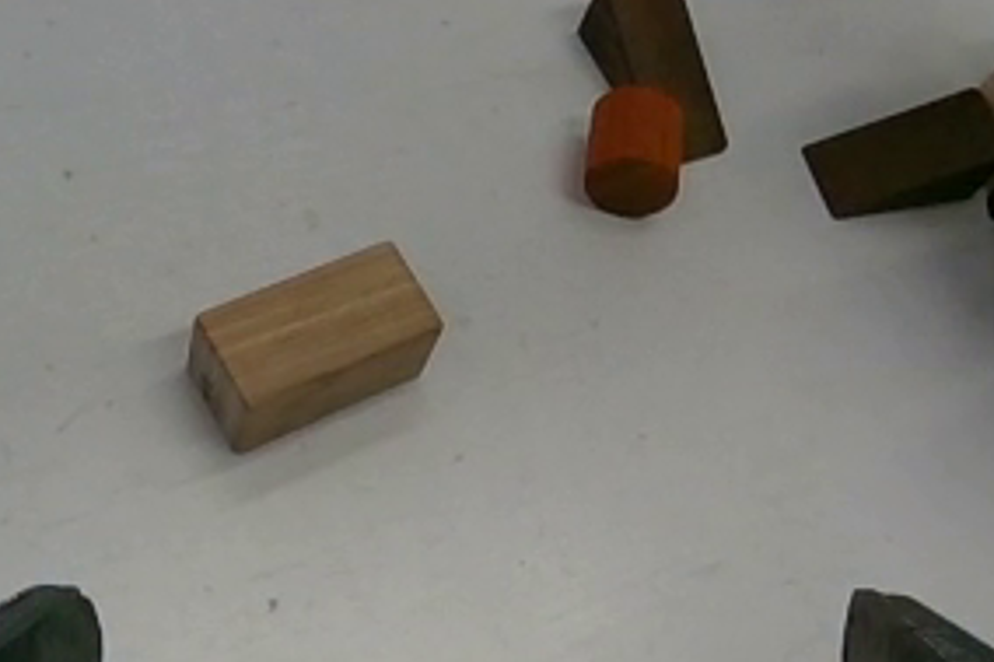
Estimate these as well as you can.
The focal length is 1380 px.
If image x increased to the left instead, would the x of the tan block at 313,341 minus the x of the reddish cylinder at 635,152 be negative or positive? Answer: positive
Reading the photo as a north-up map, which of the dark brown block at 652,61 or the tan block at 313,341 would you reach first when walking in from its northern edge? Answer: the dark brown block
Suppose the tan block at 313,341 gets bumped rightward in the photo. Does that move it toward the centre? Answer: yes
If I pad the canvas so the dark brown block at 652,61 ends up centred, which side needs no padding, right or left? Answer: left
